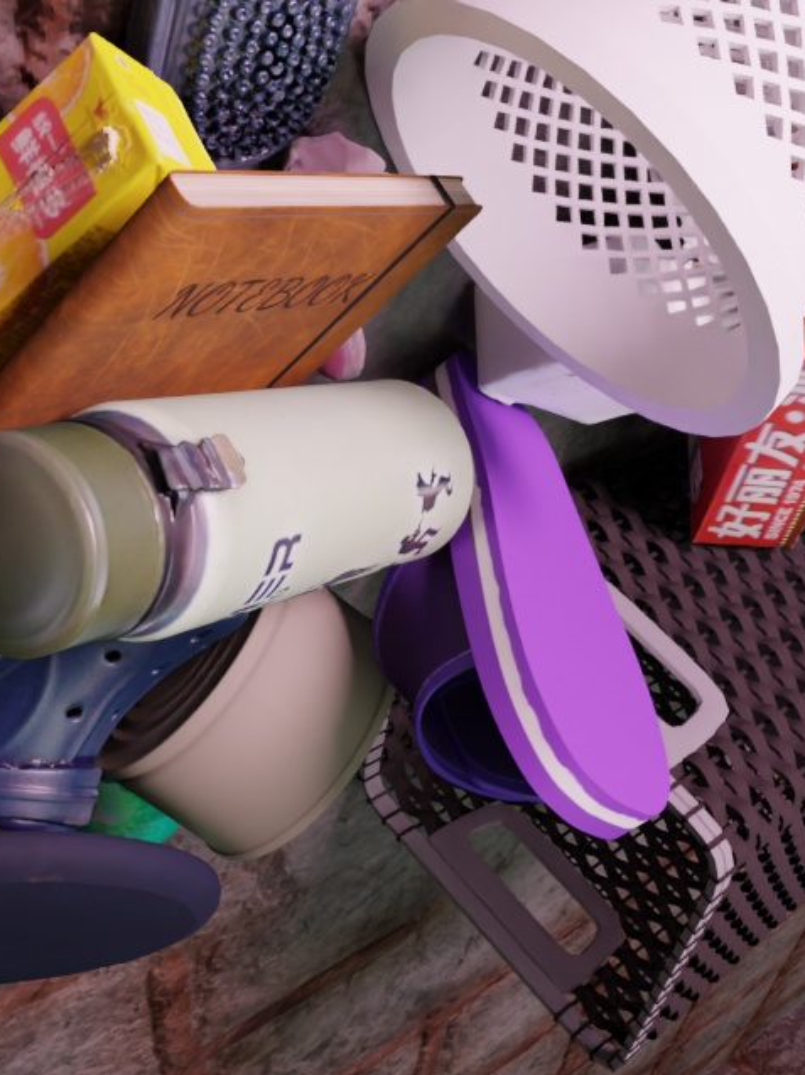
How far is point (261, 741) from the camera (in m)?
0.653
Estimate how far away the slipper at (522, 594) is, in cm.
67.0
